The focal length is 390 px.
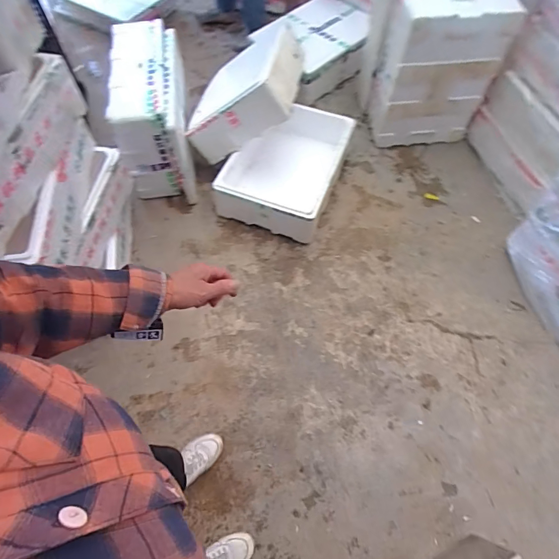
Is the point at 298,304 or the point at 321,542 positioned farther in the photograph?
the point at 298,304

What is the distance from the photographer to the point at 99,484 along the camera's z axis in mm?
247

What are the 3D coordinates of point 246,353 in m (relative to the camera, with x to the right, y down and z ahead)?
(-0.115, 0.258, 1.367)

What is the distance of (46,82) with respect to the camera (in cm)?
99.4

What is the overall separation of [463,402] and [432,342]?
8.57 inches

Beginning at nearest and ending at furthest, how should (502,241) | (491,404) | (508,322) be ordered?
(491,404), (508,322), (502,241)

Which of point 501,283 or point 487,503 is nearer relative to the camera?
point 487,503

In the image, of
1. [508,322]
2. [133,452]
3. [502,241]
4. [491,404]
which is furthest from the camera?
[502,241]

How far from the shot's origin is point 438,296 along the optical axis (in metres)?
1.48

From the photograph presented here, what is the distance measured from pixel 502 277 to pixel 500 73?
824 mm

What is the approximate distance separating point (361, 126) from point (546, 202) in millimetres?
885

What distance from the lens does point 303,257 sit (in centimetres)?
155.1

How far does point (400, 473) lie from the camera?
1198 mm

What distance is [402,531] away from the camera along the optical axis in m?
1.11

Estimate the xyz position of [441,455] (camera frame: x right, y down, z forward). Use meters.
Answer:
(0.504, 0.545, 1.222)

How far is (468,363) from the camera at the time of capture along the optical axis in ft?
4.46

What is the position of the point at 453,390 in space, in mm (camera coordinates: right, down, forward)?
(579, 368, 1309)

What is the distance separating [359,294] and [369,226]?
1.085 feet

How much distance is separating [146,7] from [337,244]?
1643 millimetres

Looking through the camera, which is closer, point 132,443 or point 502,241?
point 132,443

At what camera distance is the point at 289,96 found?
57.10 inches

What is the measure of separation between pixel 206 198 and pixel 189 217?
10.5 centimetres

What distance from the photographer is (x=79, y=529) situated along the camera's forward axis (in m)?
0.21
